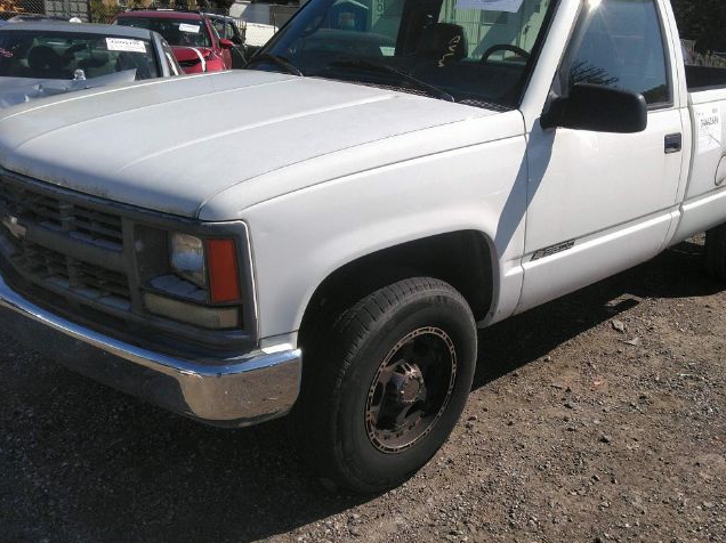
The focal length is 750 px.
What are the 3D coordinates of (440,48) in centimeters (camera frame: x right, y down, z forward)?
(36, -104, 349)

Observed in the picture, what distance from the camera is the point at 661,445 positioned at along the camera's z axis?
3.40 m

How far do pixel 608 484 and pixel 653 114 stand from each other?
1.89 metres

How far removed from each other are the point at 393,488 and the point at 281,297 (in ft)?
3.71

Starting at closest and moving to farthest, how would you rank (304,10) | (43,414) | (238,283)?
(238,283) → (43,414) → (304,10)

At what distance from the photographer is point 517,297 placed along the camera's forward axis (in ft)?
10.7

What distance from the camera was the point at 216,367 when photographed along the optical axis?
2.30m

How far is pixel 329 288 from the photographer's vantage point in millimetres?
2706

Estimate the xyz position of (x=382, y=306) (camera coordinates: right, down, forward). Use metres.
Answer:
(0.07, 0.12, 2.64)

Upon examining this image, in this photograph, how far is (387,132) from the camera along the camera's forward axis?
2.66 meters

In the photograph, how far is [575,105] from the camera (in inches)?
119

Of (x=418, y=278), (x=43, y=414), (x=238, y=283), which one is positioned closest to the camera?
(x=238, y=283)

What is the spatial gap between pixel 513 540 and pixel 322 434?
83 centimetres

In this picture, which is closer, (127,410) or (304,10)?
(127,410)

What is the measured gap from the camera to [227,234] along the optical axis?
2201 millimetres

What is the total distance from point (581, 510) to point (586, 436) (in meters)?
0.60

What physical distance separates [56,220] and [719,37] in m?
48.2

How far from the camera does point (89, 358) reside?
8.33ft

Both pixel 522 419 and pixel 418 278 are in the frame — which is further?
pixel 522 419

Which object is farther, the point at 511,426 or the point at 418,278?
the point at 511,426

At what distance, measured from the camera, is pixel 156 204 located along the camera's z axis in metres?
2.28

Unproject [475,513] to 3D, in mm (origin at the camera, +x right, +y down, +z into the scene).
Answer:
(439, 947, 2888)

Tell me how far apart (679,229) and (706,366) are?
81 centimetres
